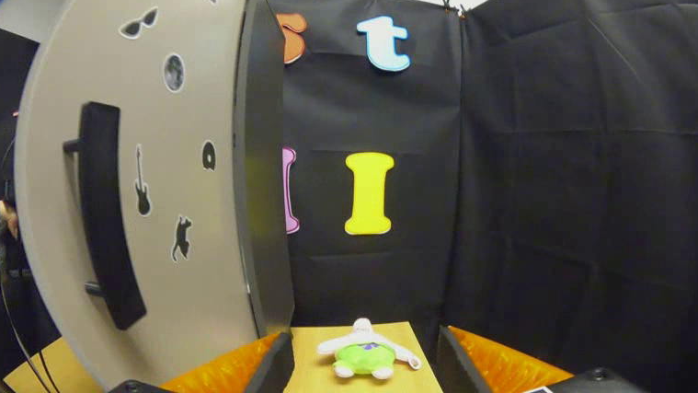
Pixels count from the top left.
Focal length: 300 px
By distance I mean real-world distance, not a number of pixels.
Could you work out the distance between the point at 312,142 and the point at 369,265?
52.1cm
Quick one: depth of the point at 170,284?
23.1cm
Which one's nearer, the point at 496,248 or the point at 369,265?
the point at 496,248
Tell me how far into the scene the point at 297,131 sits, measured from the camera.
93.7cm
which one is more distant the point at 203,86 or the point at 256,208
the point at 256,208
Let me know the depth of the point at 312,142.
94.8cm
